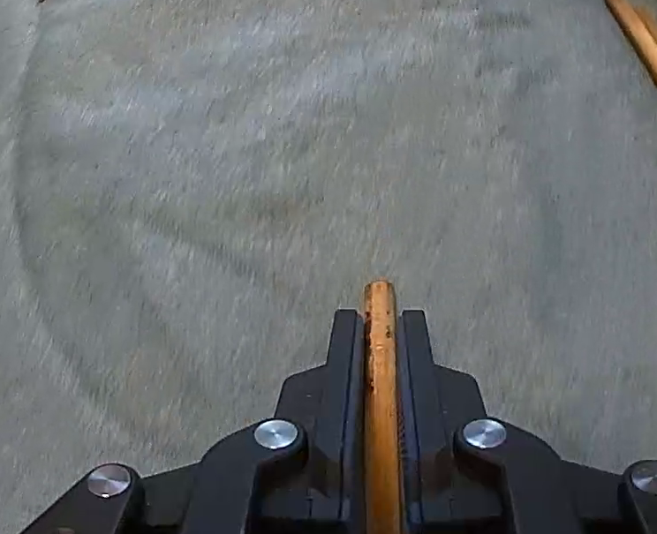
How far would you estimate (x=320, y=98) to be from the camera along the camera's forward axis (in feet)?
0.513

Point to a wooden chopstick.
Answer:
(383,481)

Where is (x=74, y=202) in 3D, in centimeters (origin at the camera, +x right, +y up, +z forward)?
(-7.6, 1.7, 15.0)

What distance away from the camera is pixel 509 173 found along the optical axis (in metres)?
0.144

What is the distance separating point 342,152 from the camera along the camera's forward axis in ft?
0.491

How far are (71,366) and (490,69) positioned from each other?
5.96 inches

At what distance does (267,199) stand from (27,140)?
0.089m

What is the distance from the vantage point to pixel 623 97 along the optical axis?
0.495ft

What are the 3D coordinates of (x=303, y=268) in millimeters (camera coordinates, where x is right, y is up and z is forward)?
(-6, 0, 139)

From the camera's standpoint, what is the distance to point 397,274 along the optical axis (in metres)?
0.137

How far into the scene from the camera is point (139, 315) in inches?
5.39

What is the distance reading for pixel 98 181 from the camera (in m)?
0.151

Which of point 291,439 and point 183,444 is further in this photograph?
point 183,444

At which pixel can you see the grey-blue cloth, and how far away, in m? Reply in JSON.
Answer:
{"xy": [252, 85], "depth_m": 0.160}

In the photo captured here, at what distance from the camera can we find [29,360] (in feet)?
0.439

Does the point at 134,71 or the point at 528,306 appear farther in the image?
the point at 134,71

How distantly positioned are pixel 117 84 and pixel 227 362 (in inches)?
3.93

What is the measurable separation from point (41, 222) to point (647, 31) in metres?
0.213

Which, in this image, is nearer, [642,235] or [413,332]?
[413,332]
